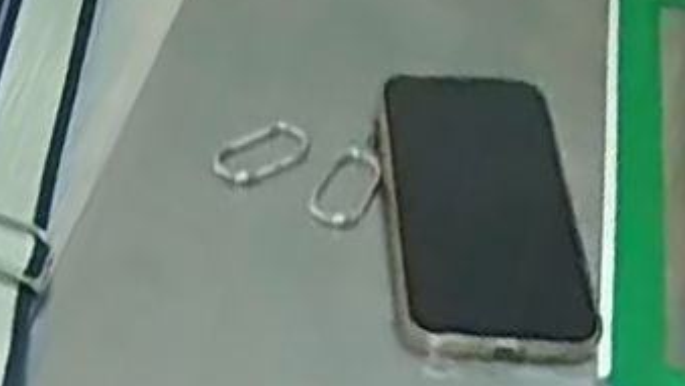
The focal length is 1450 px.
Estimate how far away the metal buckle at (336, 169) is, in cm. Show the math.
Opposite edges: (374, 153), (322, 226)
True size across the view ≈ 3.4 cm
Size in pixels = √((374 - 322)² + (226 - 153)²) = 90 px
Depth = focal length × true size / size in pixels = 1450 × 3.4 / 90 = 54.8 cm
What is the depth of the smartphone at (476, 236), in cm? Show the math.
Opposite edges: (485, 76), (485, 358)
True size across the view ≈ 10.8 cm
Size in pixels = 358 - 76 = 282 px
Depth = focal length × true size / size in pixels = 1450 × 10.8 / 282 = 55.5 cm
